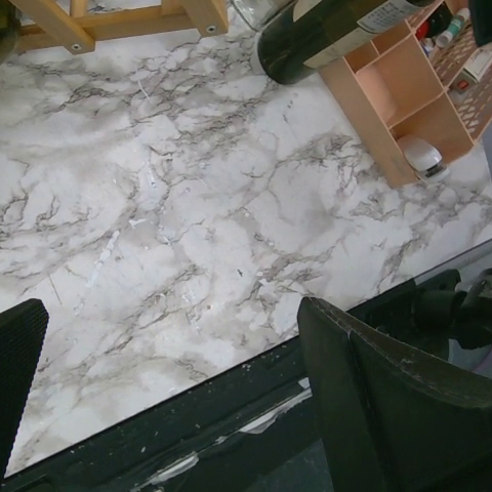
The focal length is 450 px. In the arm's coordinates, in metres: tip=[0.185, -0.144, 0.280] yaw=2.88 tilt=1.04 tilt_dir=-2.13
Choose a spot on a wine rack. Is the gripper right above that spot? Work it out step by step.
Wine rack: at (69, 30)
Spot straight below the gripper: (40, 300)
Offset right in the image ≈ -0.005 m, after correcting for the viewing angle (in raw pixels, the point is right of the landing spot)
Offset up in the image ≈ 0.189 m
Image right, in the arm's axes = (cos(yaw), sin(yaw)) = (cos(2.88), sin(2.88)) = (-0.966, 0.259)
Image up, in the arm's axes = (-sin(yaw), cos(yaw)) = (-0.259, -0.966)
Move = offset right × image right + offset up × image up = -0.005 × (-0.966, 0.259) + 0.189 × (-0.259, -0.966) = (-0.044, -0.184) m
Target = tip + move = (0.185, -0.144) + (-0.044, -0.184) = (0.141, -0.328) m
Length of the move = √((-0.044)² + (-0.184)²) = 0.189 m
Lined up (within 0.02 m)? 0.189 ≥ 0.02, so no
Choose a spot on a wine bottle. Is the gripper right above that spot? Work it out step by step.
Wine bottle: at (320, 30)
Spot straight below the gripper: (40, 300)
Offset right in the image ≈ 0.239 m
Offset up in the image ≈ 0.265 m
Image right, in the arm's axes = (cos(yaw), sin(yaw)) = (cos(2.88), sin(2.88)) = (-0.966, 0.259)
Image up, in the arm's axes = (-sin(yaw), cos(yaw)) = (-0.259, -0.966)
Move = offset right × image right + offset up × image up = 0.239 × (-0.966, 0.259) + 0.265 × (-0.259, -0.966) = (-0.300, -0.194) m
Target = tip + move = (0.185, -0.144) + (-0.300, -0.194) = (-0.115, -0.338) m
Length of the move = √((-0.300)² + (-0.194)²) = 0.357 m
Lined up (within 0.02 m)? 0.357 ≥ 0.02, so no
